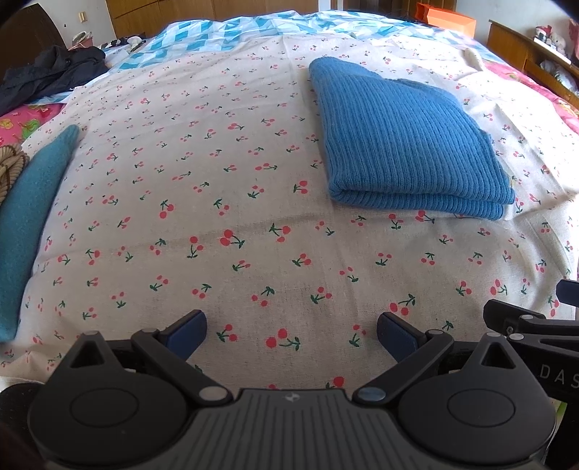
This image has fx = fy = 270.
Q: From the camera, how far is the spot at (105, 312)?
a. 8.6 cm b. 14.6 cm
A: b
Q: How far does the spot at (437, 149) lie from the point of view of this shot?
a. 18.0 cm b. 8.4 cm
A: a
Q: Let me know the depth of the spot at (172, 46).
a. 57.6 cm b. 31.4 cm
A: a
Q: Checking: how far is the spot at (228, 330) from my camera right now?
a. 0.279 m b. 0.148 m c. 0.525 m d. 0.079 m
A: b
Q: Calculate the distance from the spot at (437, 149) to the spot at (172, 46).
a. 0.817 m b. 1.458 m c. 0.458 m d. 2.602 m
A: a
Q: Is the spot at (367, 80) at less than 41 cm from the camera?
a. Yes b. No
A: a
